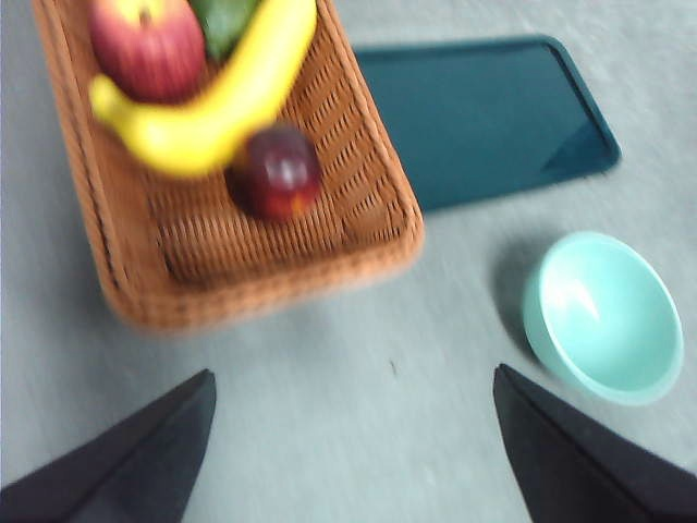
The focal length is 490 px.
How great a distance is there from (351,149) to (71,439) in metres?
0.26

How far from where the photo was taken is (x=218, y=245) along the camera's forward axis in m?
0.34

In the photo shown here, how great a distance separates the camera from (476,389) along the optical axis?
367 millimetres

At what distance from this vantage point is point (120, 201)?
0.958 ft

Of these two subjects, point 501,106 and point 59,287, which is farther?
point 501,106

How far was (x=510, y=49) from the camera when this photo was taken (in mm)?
509

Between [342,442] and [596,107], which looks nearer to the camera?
[342,442]

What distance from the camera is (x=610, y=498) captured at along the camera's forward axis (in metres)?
0.07

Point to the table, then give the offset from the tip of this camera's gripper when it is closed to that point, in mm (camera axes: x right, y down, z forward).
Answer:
[359,404], offset (1, 68, 215)

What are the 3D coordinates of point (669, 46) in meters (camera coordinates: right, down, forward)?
(0.383, -0.265, 0.606)

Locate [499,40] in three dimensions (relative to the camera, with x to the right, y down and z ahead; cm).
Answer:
(14.6, -22.6, 50.8)

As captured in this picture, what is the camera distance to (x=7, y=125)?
1.100ft

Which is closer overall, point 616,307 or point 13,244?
point 13,244

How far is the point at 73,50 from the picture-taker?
30.4 cm

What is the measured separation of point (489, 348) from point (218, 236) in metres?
0.22

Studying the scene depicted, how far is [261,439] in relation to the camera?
12.30 inches

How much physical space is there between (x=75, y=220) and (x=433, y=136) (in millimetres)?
288

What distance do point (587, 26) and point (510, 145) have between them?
229 millimetres
